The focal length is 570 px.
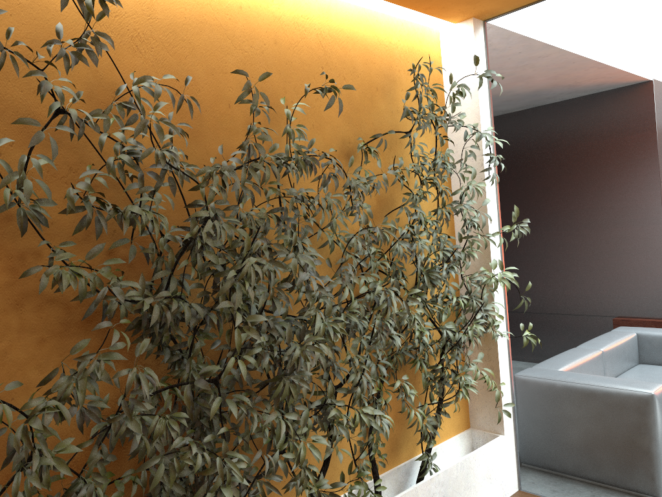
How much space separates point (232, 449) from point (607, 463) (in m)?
2.45

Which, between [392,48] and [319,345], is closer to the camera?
[319,345]

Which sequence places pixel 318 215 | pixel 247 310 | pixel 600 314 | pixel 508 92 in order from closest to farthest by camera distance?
pixel 247 310, pixel 318 215, pixel 508 92, pixel 600 314

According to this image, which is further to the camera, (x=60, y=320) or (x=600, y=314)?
(x=600, y=314)

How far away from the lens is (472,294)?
3.28 meters

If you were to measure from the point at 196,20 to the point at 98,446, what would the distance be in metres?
1.76

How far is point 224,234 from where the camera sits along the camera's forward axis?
2.15 meters

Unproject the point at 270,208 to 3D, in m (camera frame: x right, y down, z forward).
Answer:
(-0.29, -0.19, 2.72)

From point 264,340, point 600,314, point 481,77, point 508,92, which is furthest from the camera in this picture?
point 600,314

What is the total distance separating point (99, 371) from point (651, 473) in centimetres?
326

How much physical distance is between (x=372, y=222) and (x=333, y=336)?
1.09m

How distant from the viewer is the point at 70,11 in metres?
2.12

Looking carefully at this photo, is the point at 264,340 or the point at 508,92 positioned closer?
the point at 264,340

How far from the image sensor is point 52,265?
1.92 m

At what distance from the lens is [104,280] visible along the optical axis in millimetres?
2171

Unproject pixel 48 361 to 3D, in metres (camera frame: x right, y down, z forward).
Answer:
(-1.00, 0.40, 2.03)

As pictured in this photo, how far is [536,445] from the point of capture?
3930mm

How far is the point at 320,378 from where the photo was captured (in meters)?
2.49

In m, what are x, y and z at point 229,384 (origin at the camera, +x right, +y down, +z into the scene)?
(-0.41, 0.55, 2.33)

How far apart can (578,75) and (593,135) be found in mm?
1117

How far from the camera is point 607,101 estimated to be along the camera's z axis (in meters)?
6.02

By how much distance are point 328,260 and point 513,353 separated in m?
5.01

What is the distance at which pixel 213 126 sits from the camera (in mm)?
2521
